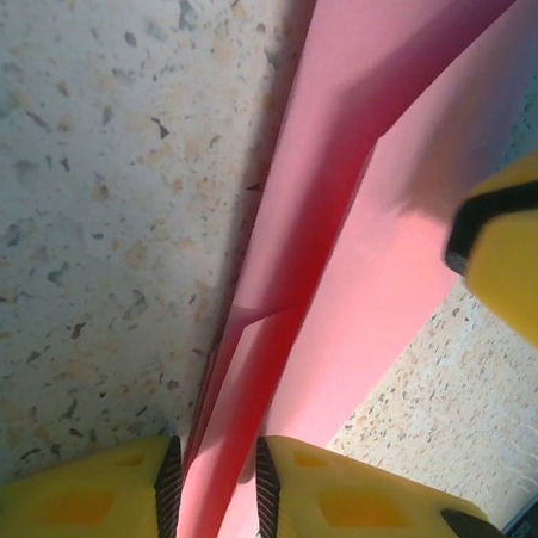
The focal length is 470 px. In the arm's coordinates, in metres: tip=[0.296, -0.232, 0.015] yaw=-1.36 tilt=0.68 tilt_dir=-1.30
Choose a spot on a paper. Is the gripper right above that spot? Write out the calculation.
Paper: pixel (401, 107)
Going straight down, the gripper lands at: (206, 445)
Error right in the picture ≈ 0.049 m
Error up in the picture ≈ 0.063 m
Picture right, in the arm's axes = (cos(yaw), sin(yaw)) = (cos(-1.36), sin(-1.36)) = (0.209, -0.978)
Picture up, in the arm's axes = (-sin(yaw), cos(yaw)) = (0.978, 0.209)
Move = error right × picture right + error up × picture up = 0.049 × (0.209, -0.978) + 0.063 × (0.978, 0.209) = (0.072, -0.035) m
New position = tip + move = (0.296, -0.232) + (0.072, -0.035) = (0.368, -0.267) m
Length of the move = √(0.072² + (-0.035)²) = 0.080 m
Lined up (within 0.02 m)? 0.080 ≥ 0.02, so no
